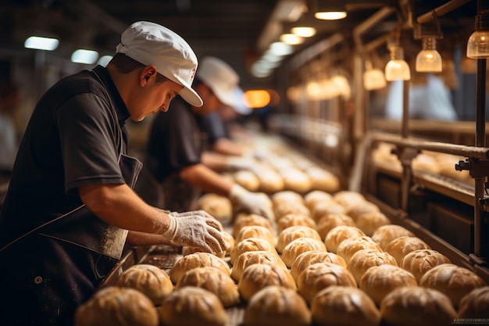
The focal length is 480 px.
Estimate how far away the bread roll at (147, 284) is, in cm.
200.6
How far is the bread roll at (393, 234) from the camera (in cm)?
278.3
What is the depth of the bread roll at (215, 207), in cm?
408.2
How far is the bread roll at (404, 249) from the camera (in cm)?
247.1
